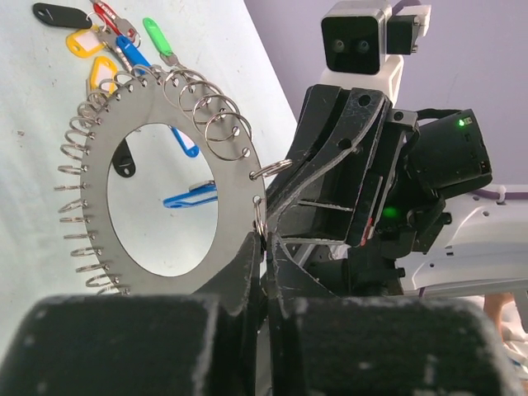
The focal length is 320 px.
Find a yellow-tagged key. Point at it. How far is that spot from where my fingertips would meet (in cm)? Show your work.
Where the fingertips would meet: pixel (262, 238), depth ≈ 14.9 cm
Yellow-tagged key: pixel (83, 43), depth ≈ 30.1 cm
Ahead = object depth - fingertip depth = 30.1 - 14.9 = 15.2 cm
Right of the fingertips ≈ -17.1 cm
Down from the fingertips ≈ -16.6 cm
Straight-line distance = √(ahead² + right² + down²) = √(15.2² + (-17.1)² + (-16.6)²) = 28.3 cm
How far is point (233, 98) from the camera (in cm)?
50.3
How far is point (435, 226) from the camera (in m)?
0.310
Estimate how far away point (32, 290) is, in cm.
21.7
